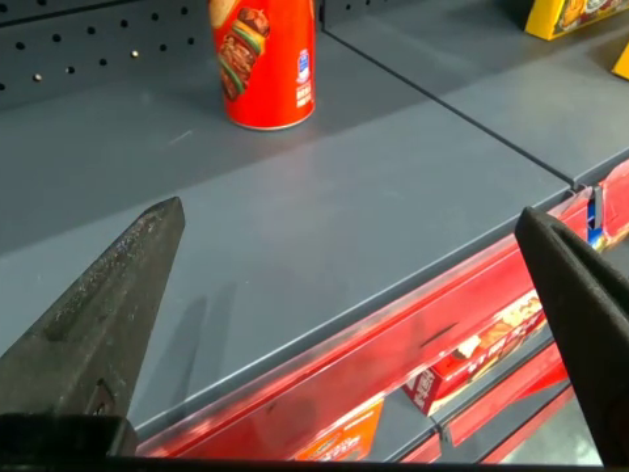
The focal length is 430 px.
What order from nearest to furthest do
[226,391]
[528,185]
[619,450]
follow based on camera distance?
[619,450]
[226,391]
[528,185]

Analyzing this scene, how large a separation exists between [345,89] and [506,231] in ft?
0.599

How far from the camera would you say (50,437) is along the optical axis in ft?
0.211

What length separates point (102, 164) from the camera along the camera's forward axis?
296 millimetres

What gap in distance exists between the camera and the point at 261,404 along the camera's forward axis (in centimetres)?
19.1

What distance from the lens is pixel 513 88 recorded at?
35.2 cm

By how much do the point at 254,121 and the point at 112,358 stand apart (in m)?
0.257

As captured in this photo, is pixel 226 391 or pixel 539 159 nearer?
pixel 226 391

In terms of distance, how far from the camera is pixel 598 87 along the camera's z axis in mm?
354

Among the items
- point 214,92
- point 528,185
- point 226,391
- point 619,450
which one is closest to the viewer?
point 619,450

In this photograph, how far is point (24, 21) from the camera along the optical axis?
0.325m

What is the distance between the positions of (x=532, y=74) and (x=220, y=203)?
0.967 feet

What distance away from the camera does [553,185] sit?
0.900 feet

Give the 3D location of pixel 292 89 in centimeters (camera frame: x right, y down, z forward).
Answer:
(-1.6, -10.6, 31.0)

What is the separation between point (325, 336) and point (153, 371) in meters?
0.080

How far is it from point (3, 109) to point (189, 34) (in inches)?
6.55

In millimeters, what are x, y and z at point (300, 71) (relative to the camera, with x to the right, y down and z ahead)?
(-10, -118, 307)

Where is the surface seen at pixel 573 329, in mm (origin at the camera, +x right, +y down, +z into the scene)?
(59, 21, 96)

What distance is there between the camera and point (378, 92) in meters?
0.355

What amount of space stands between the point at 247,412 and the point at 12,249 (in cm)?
17.0

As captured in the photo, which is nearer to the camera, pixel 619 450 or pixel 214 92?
pixel 619 450

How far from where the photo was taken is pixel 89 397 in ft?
0.252
